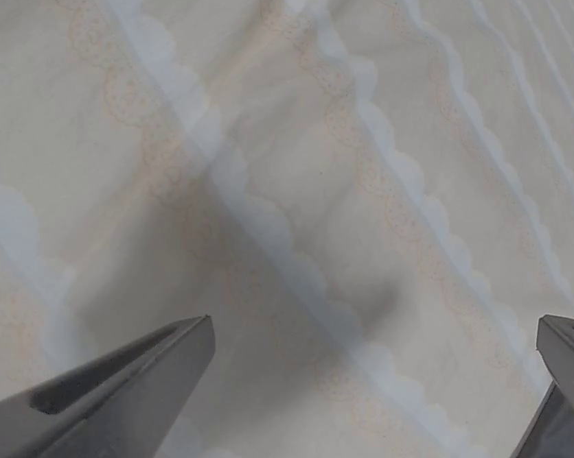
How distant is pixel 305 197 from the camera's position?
150mm

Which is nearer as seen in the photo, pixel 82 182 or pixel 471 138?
pixel 82 182

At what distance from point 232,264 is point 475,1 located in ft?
0.806

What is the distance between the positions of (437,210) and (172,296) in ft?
0.440

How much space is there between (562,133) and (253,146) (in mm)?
276

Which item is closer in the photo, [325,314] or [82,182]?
[82,182]

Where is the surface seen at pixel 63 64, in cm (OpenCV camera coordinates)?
(-8.4, -5.4, 11.3)

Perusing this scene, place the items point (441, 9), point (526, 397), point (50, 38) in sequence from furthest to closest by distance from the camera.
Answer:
point (526, 397) > point (441, 9) > point (50, 38)

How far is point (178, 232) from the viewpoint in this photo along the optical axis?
0.428 ft

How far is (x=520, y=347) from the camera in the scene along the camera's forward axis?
208mm

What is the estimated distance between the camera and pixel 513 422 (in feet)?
0.676

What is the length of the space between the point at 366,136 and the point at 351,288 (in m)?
0.071

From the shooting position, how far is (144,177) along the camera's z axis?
12.6cm

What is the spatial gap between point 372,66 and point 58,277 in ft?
0.530

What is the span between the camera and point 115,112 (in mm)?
122

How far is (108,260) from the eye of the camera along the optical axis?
12.2 centimetres

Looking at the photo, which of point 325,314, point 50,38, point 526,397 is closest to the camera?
point 50,38

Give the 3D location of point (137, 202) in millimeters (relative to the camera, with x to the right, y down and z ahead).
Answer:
(-52, -8, 125)

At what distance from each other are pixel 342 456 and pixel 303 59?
0.597 feet

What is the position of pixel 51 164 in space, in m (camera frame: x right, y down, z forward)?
(-0.081, -0.018, 0.114)

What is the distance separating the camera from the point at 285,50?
14.5cm

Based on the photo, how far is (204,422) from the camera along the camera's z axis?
0.435 feet

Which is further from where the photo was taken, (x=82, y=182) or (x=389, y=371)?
(x=389, y=371)
